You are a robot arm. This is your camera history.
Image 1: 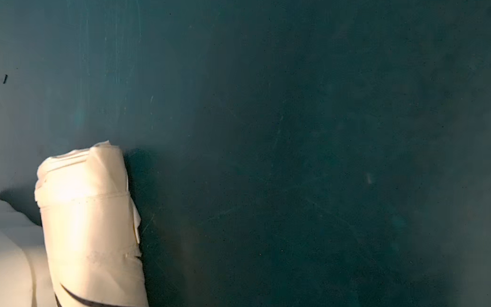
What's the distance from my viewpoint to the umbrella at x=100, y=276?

14.2 centimeters

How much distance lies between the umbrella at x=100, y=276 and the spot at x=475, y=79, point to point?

15.8 centimeters

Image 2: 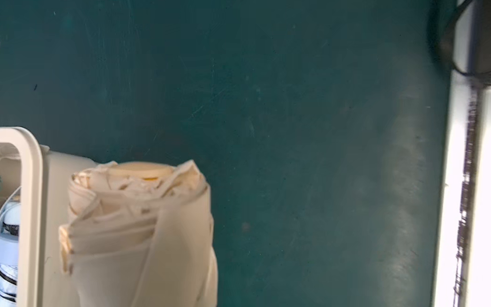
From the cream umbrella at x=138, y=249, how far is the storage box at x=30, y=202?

20.5 centimeters

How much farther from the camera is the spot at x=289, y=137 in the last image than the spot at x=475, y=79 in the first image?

19.5 centimeters

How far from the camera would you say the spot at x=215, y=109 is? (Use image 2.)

32.7 centimeters

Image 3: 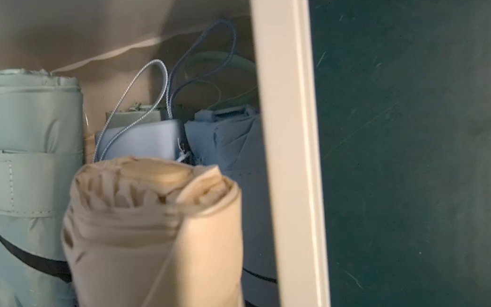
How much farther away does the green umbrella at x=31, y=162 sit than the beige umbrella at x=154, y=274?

6.6 centimeters

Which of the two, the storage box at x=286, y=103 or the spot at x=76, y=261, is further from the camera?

the storage box at x=286, y=103

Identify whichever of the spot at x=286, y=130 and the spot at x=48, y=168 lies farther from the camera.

the spot at x=48, y=168

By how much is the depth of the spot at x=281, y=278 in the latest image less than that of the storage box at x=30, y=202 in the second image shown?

10.9 centimeters

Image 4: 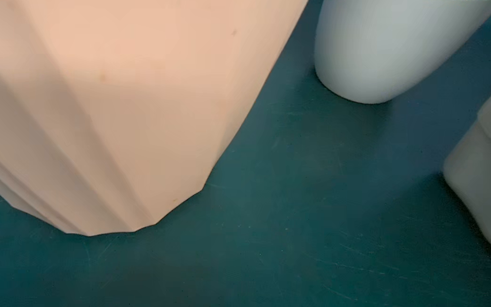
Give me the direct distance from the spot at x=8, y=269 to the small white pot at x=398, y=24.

24.9 centimeters

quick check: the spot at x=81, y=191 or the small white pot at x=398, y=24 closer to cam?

the spot at x=81, y=191

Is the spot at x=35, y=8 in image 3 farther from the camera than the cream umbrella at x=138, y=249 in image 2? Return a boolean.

true

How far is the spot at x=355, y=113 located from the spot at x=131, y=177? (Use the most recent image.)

20.0 centimeters

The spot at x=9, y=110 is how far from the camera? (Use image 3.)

13.0 centimeters

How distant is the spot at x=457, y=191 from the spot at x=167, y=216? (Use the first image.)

11.6 centimeters

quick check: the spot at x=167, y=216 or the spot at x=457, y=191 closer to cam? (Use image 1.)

the spot at x=457, y=191

